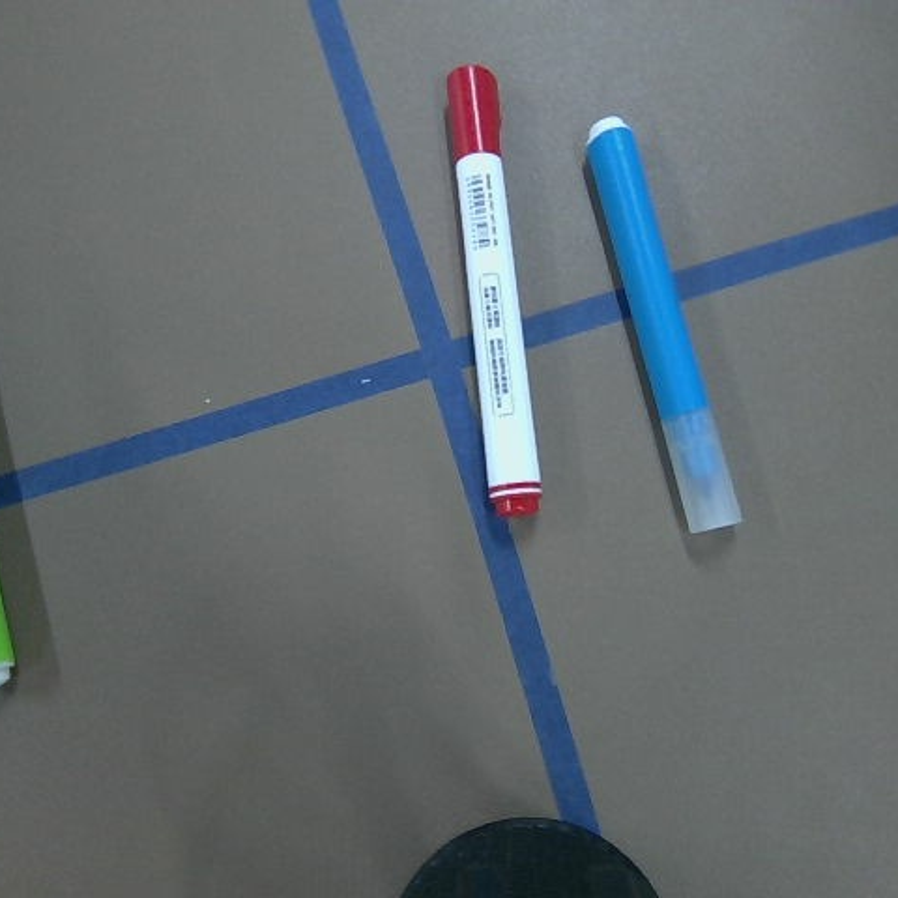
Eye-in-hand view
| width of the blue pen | 14 mm |
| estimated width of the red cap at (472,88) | 16 mm |
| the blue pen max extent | 131 mm |
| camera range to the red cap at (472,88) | 277 mm |
